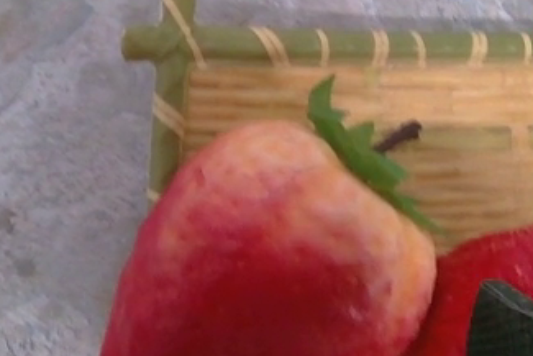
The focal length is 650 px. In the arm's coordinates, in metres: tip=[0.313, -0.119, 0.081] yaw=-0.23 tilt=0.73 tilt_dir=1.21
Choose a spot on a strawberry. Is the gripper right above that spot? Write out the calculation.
Strawberry: at (273, 291)
Going straight down, the gripper lands at: (209, 308)
Gap right in the picture ≈ 0.011 m
Gap up in the picture ≈ 0.003 m
Picture right, in the arm's axes = (cos(yaw), sin(yaw)) = (cos(-0.23), sin(-0.23)) = (0.974, -0.228)
Picture up, in the arm's axes = (-sin(yaw), cos(yaw)) = (0.228, 0.974)
Move = gap right * picture right + gap up * picture up = 0.011 * (0.974, -0.228) + 0.003 * (0.228, 0.974) = (0.011, 0.000) m
Goal = tip + move = (0.313, -0.119) + (0.011, 0.000) = (0.324, -0.119) m
Distance to move = sqrt(0.011^2 + 0.000^2) = 0.011 m
Lined up (within 0.02 m)? 0.011 < 0.02, so yes
